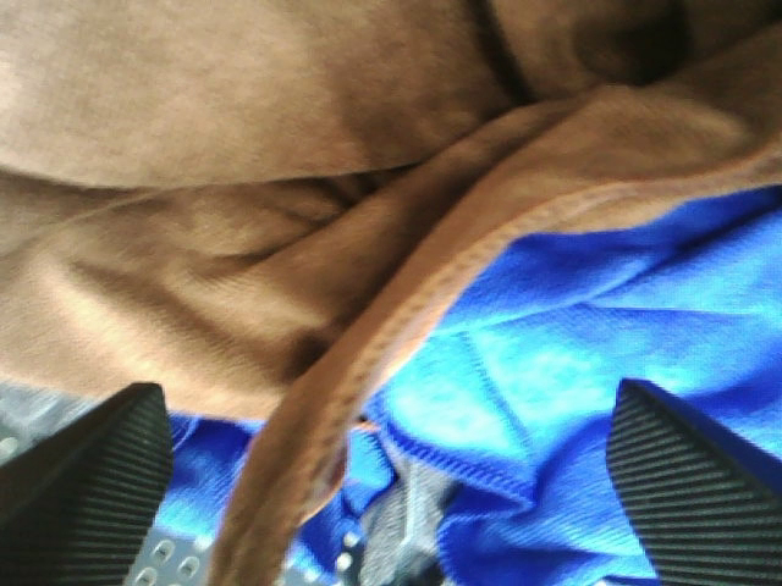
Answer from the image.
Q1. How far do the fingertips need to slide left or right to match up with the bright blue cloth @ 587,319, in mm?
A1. To be in line with the bright blue cloth @ 587,319, the fingertips should slide 50 millimetres right.

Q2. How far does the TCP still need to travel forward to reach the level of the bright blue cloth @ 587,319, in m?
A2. Counting only the direction the gripper points, the bright blue cloth @ 587,319 is ahead of the jaw tips by 0.034 metres.

